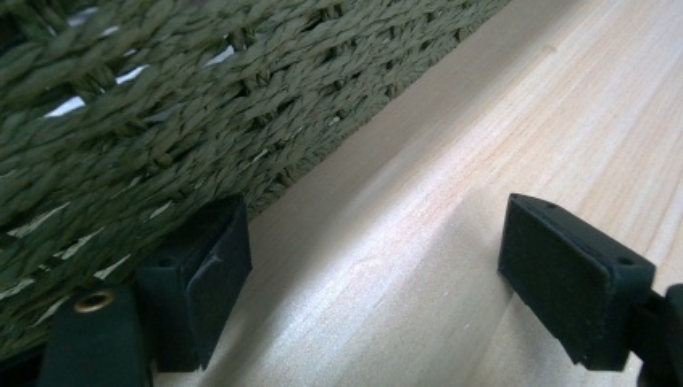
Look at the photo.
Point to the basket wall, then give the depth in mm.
(161, 121), 70 mm

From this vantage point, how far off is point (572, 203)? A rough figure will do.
115 mm

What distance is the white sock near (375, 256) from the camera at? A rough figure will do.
This image doesn't seem to have a white sock in it.

